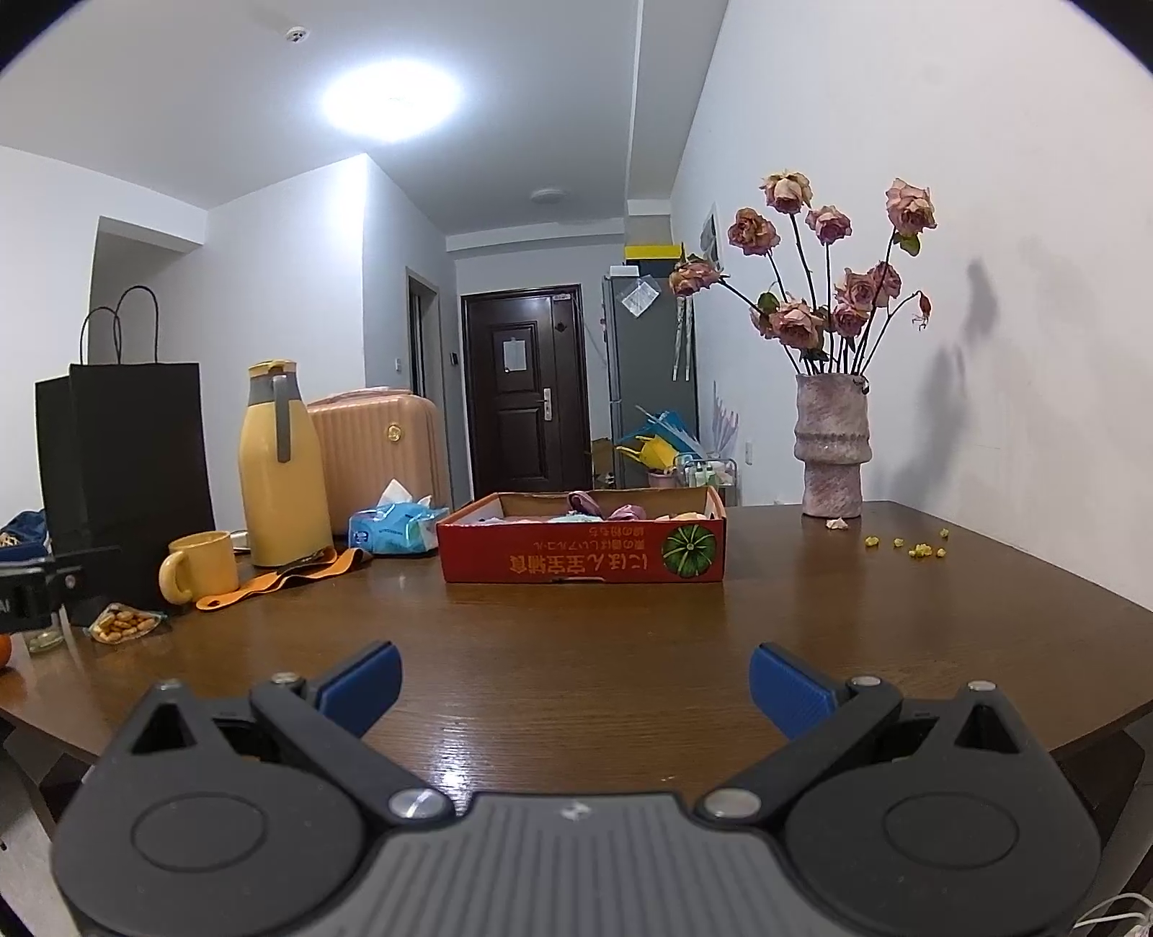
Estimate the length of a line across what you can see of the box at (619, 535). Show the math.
Physical size ~ 32.3 cm
Opposite edges: (439, 539), (725, 534)
Apparent size = sqrt((725 - 439)**2 + (539 - 534)**2) = 286 px
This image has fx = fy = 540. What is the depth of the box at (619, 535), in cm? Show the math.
Distance = focal length * physical size / apparent size = 540 * 32.3 / 286 = 61.0 cm
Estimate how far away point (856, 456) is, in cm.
79.1
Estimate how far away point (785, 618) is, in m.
0.459
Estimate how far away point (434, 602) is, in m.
0.562
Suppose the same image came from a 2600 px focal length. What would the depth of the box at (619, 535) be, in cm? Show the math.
Distance = focal length * physical size / apparent size = 2600 * 32.3 / 286 = 293.6 cm
